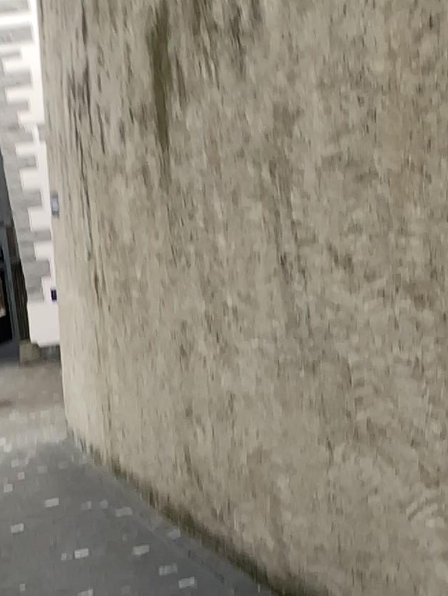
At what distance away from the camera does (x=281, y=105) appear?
4.25 m

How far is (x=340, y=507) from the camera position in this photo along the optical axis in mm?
4141

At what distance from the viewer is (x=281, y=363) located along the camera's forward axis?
4591mm

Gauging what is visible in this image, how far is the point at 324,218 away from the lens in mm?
3922

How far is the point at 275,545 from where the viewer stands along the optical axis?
4.92 m

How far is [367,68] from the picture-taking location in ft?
11.0

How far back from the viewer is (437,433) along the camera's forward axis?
3260mm

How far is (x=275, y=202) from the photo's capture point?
4462mm
